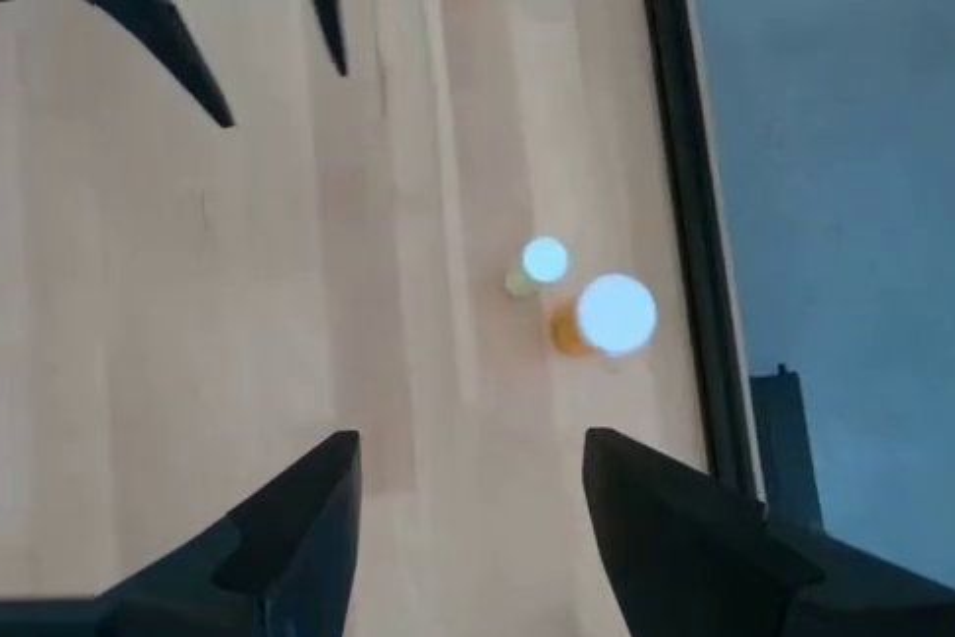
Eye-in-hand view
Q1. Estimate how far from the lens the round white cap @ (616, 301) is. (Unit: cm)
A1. Approximately 36.3cm.

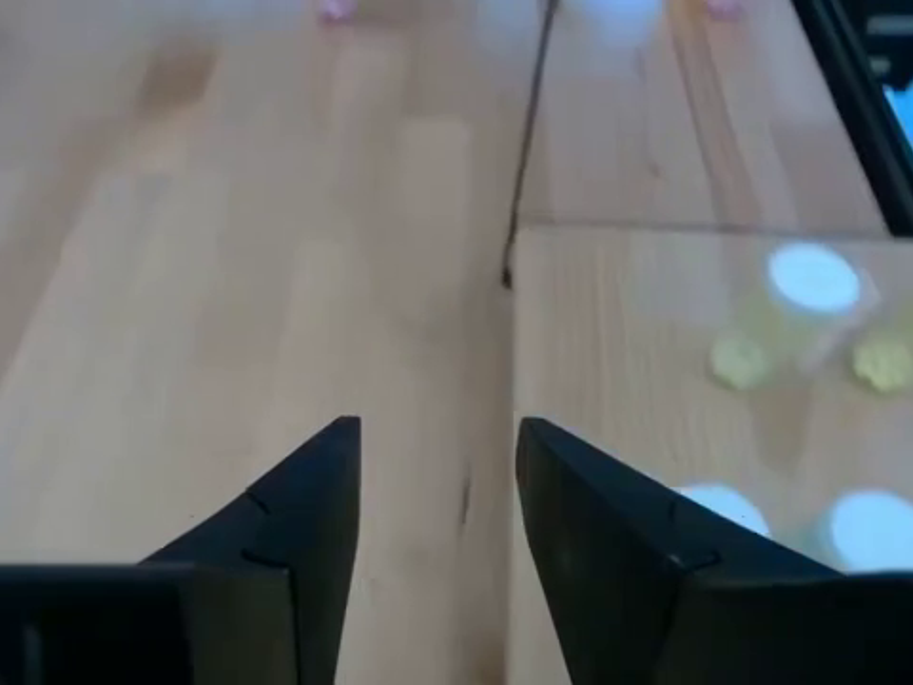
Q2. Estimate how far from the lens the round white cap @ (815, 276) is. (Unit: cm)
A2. Approximately 19.7cm.

